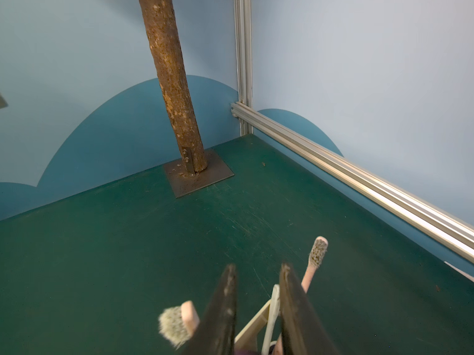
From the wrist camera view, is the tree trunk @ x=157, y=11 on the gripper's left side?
yes
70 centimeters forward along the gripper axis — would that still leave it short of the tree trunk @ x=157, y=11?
no
